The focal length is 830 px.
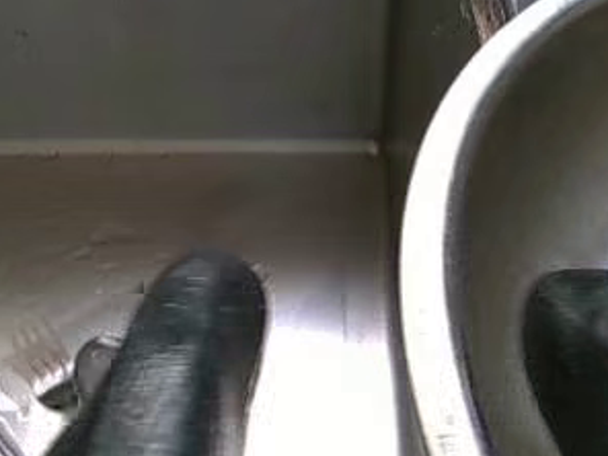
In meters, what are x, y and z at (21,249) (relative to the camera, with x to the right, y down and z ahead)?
(-0.168, 0.013, 0.482)

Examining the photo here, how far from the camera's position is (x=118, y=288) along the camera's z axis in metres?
0.460

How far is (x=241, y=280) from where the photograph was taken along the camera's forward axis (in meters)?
0.095

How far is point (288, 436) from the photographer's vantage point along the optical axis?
15.52 inches

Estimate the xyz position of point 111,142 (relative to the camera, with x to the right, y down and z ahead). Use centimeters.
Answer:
(-12.4, -5.5, 53.0)

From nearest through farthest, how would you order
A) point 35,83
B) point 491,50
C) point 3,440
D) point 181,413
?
point 181,413 → point 491,50 → point 3,440 → point 35,83

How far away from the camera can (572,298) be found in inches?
3.52

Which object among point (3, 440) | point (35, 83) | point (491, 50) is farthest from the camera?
point (35, 83)

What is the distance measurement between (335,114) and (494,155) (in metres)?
0.388

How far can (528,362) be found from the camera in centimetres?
9.7

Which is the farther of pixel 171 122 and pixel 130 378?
pixel 171 122

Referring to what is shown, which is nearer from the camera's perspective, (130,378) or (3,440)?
(130,378)

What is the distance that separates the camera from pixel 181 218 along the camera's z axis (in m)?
0.492

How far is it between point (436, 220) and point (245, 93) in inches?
16.02

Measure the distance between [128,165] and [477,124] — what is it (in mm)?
430

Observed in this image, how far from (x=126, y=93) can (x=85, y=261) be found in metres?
0.108

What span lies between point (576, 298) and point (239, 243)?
1.289 feet

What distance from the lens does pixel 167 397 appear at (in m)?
0.069

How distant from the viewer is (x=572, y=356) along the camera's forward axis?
85mm

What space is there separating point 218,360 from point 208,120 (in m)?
0.448

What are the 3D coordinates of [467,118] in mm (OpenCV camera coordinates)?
(23, -15, 116)

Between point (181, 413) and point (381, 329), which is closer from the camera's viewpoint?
point (181, 413)

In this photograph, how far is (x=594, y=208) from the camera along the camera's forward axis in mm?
140
